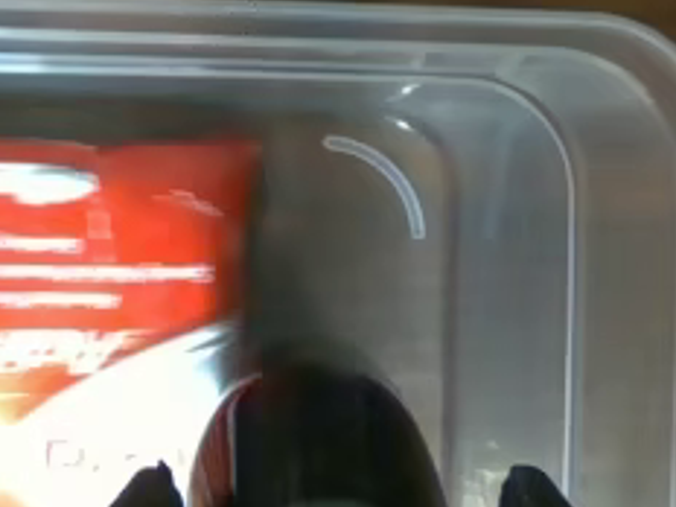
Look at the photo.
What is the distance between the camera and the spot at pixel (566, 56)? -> Approximately 5in
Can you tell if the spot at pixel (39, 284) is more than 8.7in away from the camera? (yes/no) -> No
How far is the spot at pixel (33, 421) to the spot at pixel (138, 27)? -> Approximately 4in
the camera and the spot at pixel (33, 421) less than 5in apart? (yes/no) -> No
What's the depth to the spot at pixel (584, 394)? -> Approximately 9in
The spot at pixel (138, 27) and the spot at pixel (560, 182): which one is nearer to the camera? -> The spot at pixel (138, 27)
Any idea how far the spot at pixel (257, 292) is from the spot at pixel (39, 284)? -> Approximately 2in
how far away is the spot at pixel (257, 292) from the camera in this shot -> Approximately 8in
